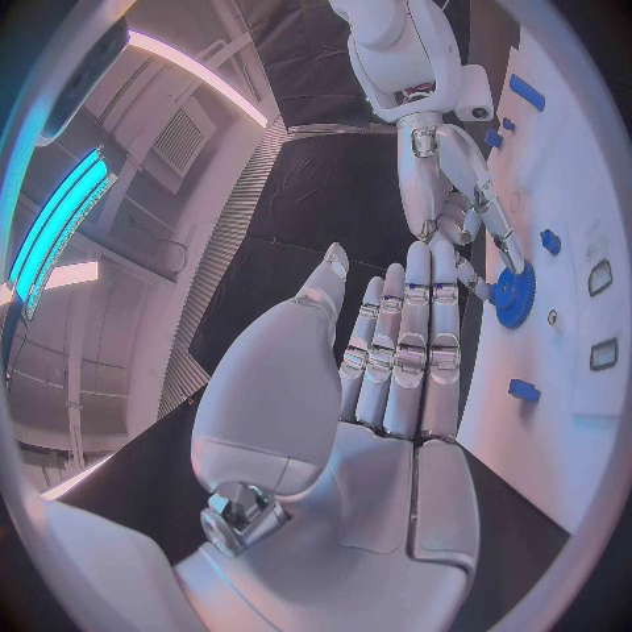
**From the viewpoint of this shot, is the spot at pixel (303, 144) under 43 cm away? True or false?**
false

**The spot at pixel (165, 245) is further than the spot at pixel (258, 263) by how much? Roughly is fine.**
~43 cm

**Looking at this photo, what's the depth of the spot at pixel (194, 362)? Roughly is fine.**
~107 cm

